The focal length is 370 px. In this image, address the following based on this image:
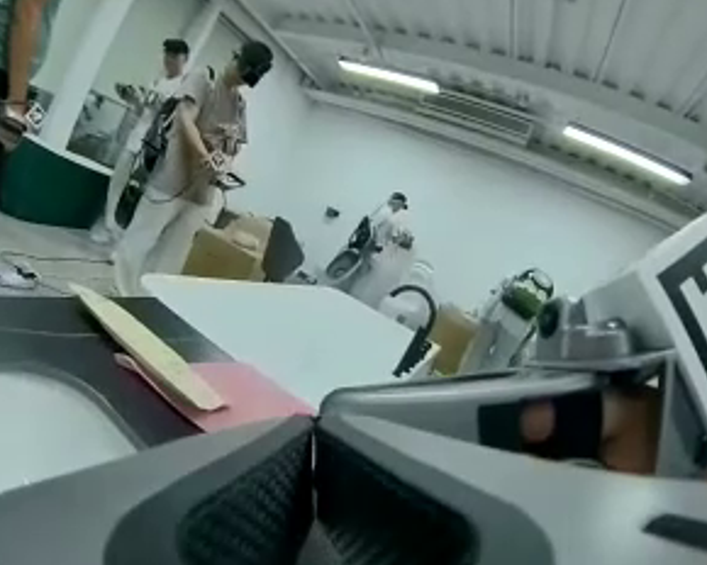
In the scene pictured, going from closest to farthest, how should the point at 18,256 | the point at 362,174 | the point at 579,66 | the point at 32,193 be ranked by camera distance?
the point at 18,256 < the point at 32,193 < the point at 579,66 < the point at 362,174

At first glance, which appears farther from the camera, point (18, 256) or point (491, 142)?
point (491, 142)

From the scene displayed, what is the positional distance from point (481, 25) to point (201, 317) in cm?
301.9

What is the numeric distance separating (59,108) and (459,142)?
4119mm

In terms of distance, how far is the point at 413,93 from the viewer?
3897 millimetres

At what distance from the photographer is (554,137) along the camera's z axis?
11.887ft

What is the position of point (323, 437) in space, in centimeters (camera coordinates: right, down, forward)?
(-0.8, 4.5, 10.4)

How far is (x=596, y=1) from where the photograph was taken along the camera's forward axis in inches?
68.24

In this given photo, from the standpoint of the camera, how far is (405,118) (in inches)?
160.70

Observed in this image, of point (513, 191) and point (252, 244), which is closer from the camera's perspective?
point (252, 244)

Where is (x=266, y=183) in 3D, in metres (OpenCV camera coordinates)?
(-1.160, -1.335, 4.769)

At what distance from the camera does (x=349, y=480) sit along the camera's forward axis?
9.4 cm

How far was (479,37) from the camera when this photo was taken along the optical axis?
2675mm

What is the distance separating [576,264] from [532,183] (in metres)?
0.995

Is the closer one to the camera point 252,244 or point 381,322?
point 381,322

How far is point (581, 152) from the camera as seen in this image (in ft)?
11.855

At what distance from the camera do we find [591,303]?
0.545 ft

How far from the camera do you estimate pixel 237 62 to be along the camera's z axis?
154.6 centimetres

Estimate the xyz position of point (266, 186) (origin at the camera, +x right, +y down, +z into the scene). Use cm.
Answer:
(-116.5, -130.7, 479.2)

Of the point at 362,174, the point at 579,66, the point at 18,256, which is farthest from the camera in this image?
the point at 362,174

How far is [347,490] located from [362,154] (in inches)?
183.93

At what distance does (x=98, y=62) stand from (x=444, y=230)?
12.764 ft

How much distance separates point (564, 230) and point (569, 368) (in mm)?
4324
